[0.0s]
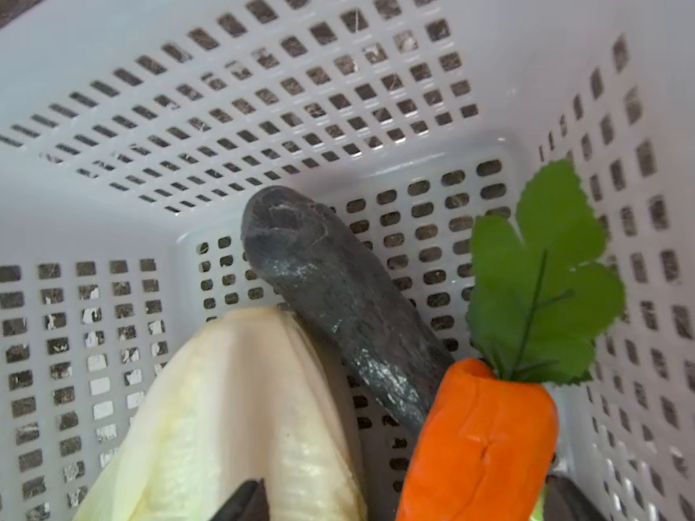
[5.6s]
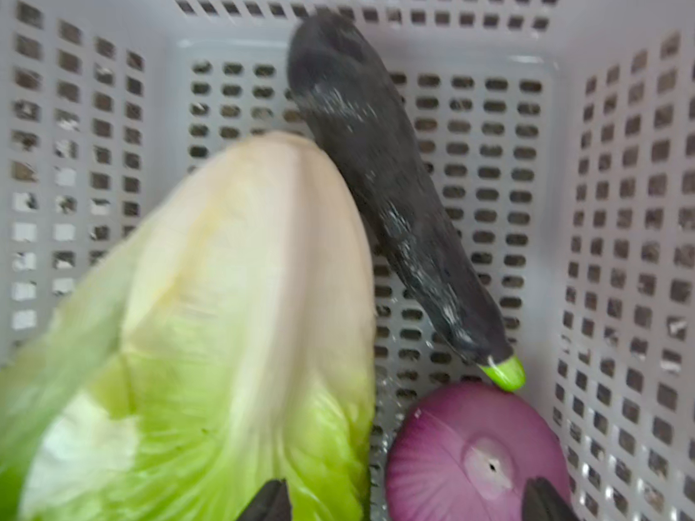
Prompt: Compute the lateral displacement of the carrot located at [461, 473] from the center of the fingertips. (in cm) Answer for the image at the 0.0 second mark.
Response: 1.8 cm right

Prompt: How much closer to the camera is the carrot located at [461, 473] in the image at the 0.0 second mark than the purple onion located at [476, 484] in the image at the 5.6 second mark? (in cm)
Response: 3.0 cm

